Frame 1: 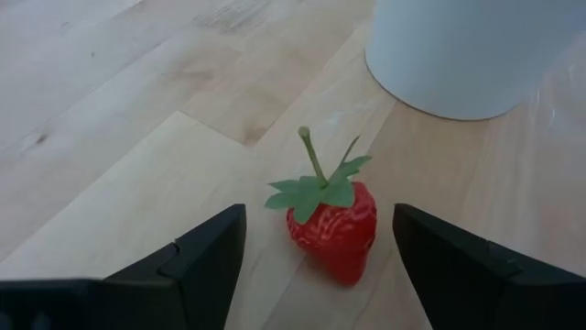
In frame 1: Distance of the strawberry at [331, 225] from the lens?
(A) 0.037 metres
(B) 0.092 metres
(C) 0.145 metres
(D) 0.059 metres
(B)
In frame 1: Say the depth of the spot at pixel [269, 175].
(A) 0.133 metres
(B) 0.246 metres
(A)
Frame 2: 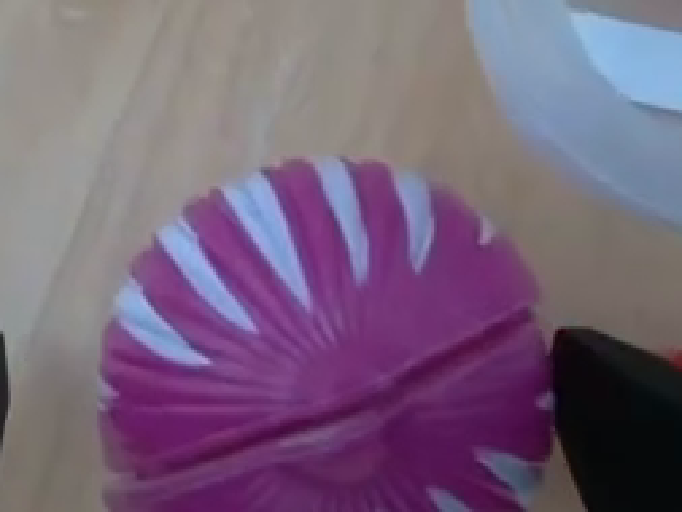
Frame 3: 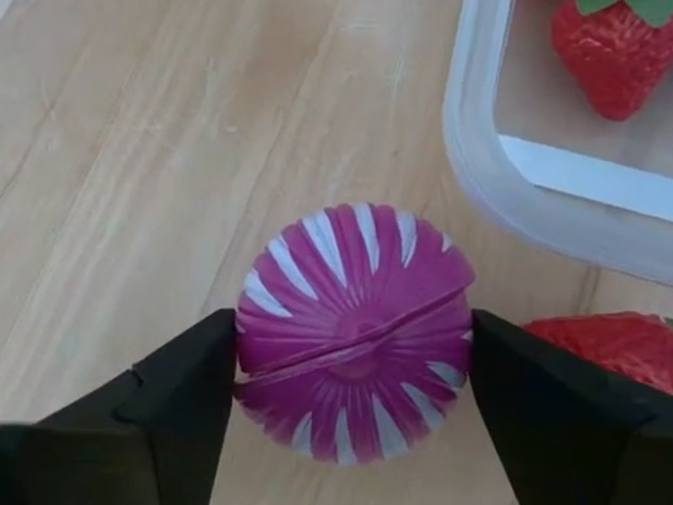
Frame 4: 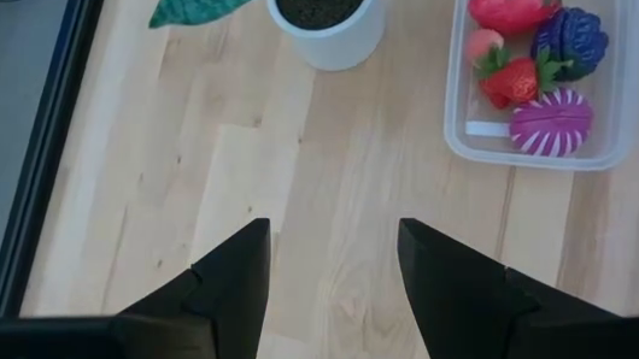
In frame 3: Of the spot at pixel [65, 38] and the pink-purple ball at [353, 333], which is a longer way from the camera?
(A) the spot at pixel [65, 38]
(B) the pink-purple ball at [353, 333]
(A)
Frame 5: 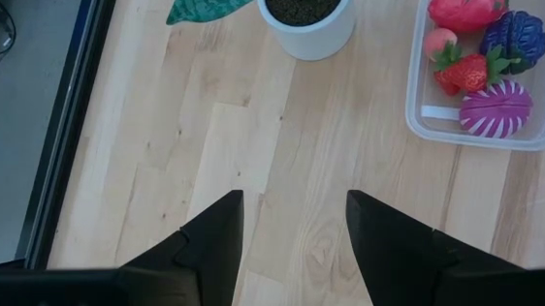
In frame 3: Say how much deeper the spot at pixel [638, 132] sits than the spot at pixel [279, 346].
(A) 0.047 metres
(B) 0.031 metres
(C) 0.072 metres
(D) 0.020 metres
(A)
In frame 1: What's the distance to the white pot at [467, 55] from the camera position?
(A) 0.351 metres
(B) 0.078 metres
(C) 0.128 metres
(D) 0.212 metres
(C)
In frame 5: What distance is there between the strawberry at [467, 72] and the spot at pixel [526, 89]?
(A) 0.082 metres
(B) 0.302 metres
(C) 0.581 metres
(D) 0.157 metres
(A)
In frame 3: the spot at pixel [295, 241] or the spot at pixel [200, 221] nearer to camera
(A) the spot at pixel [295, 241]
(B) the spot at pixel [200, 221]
(A)
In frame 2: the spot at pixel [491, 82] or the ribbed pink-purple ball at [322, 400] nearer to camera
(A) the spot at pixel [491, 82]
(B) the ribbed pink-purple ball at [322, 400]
(B)
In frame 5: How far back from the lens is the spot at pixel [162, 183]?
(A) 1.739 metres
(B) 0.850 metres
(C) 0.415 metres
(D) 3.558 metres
(C)
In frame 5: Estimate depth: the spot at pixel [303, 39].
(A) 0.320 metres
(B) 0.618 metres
(A)
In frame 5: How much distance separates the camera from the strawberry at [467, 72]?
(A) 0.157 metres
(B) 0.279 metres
(B)
